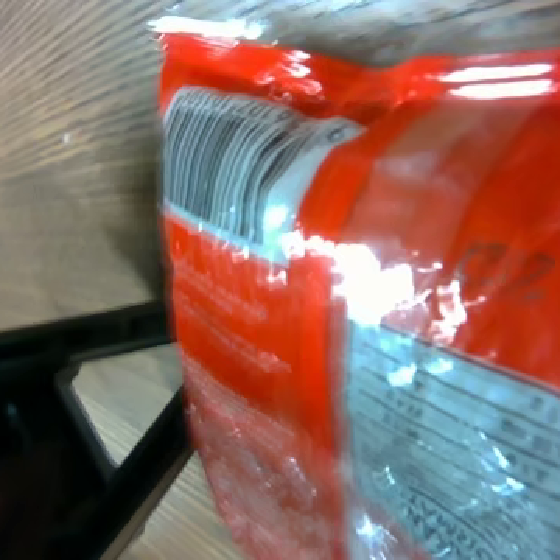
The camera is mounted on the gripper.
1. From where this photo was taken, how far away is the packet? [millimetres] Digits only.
59
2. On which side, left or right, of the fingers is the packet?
right
